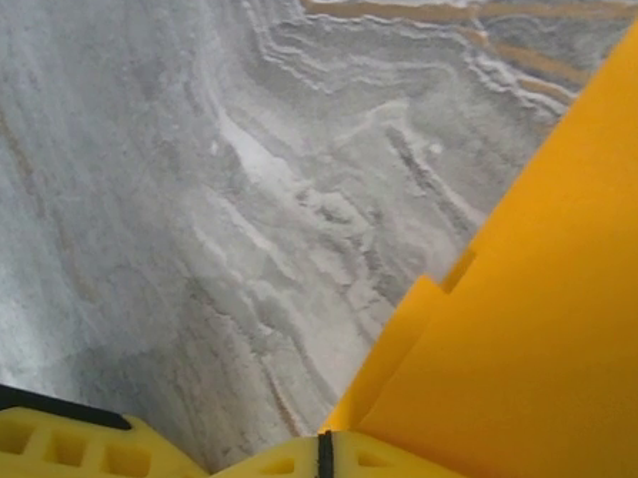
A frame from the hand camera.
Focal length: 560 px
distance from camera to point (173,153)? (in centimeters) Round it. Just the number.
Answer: 13
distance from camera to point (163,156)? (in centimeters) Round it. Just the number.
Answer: 13
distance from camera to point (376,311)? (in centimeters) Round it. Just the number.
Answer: 9
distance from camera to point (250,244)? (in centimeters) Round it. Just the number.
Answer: 11
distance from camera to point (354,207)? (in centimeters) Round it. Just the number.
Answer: 9
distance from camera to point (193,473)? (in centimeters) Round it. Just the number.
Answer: 12
